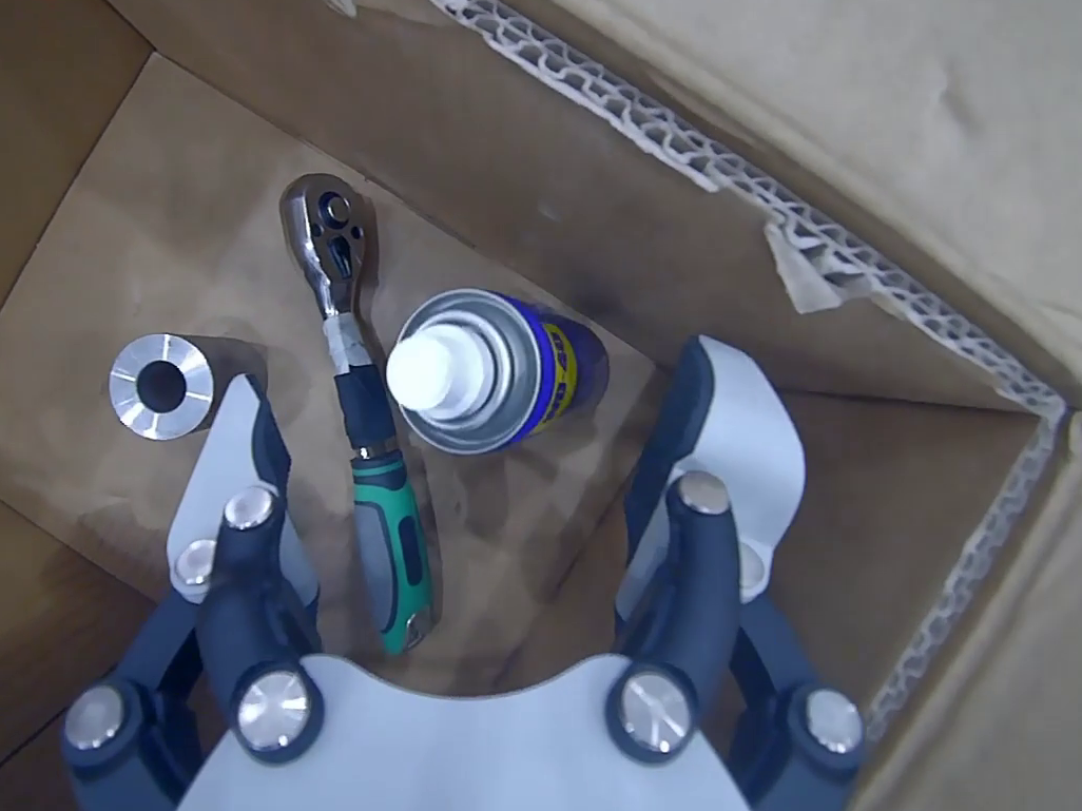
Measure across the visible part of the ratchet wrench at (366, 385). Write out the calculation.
Physical span ≈ 18.9 cm
Opposite edges: (318, 173), (424, 637)
Span in pixels = √((424 − 318)² + (637 − 173)²) = 476 px
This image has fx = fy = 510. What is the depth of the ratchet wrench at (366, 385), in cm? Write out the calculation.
Distance from the camera = focal length × physical span ÷ span in pixels = 510 × 18.9 ÷ 476 = 20.2 cm
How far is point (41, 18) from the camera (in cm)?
16.6
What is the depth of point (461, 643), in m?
0.226
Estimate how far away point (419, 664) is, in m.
0.226
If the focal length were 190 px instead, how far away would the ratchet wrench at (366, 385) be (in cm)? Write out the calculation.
Distance from the camera = focal length × physical span ÷ span in pixels = 190 × 18.9 ÷ 476 = 7.5 cm
